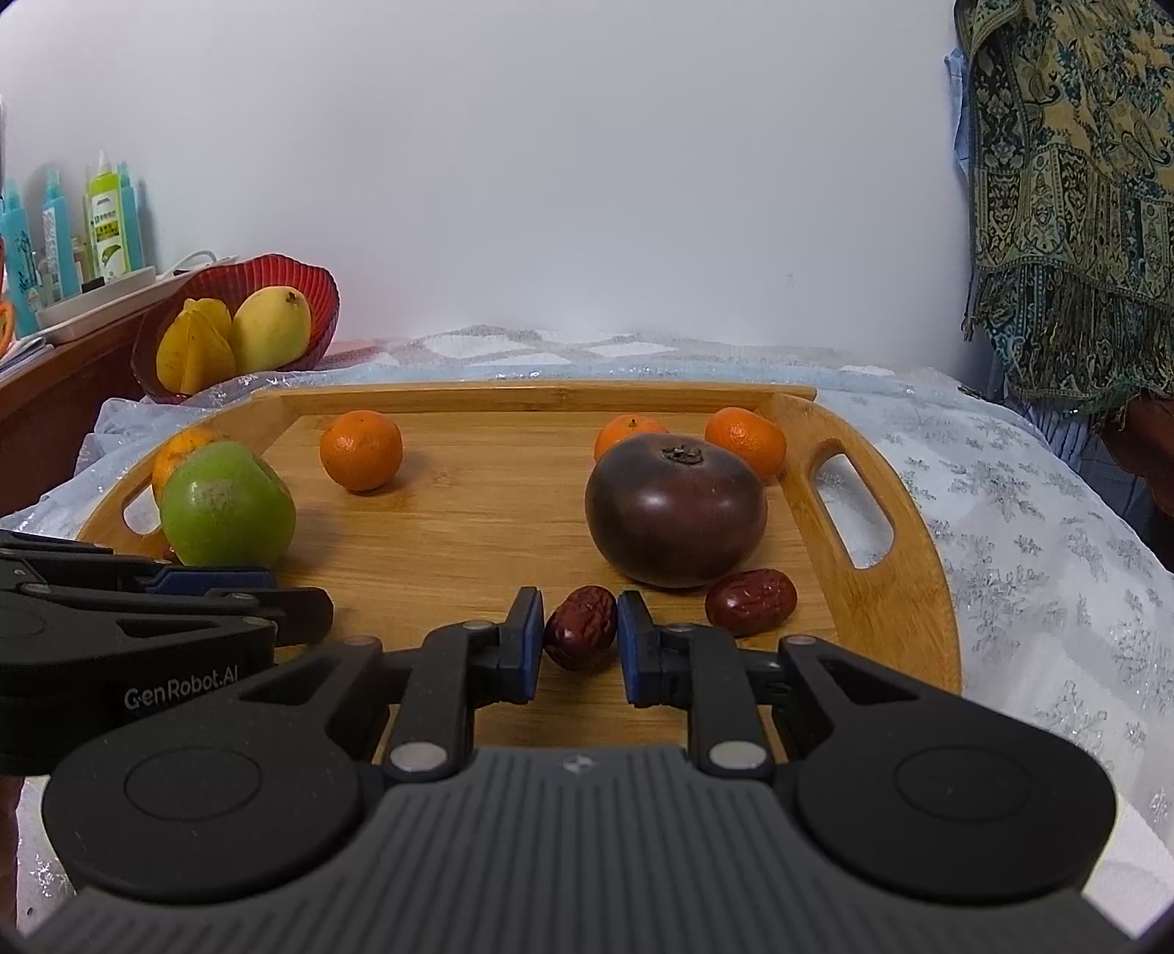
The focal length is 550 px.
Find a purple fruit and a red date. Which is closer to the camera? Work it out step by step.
Purple fruit: pixel (676, 509), depth ≈ 17.4 cm
Red date: pixel (582, 624), depth ≈ 14.1 cm
Compare the depths: 14.1 < 17.4
Closer to the camera: red date
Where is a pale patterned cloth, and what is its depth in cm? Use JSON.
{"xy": [1028, 529], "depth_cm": 22.9}
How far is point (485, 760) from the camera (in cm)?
5.6
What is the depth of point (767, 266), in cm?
56.4
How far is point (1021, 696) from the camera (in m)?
0.14
